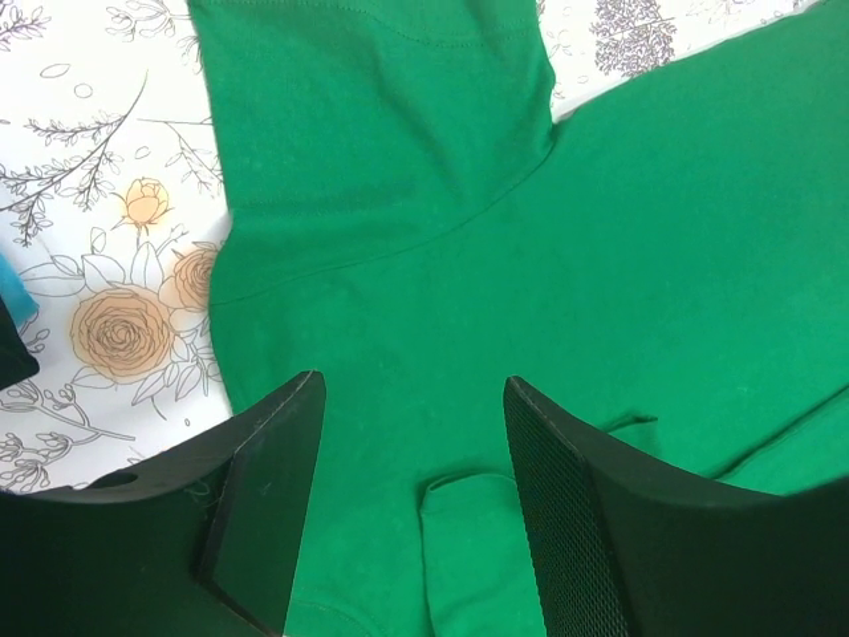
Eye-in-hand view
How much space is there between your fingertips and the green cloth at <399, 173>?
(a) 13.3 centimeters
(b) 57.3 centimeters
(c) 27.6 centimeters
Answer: (a) 13.3 centimeters
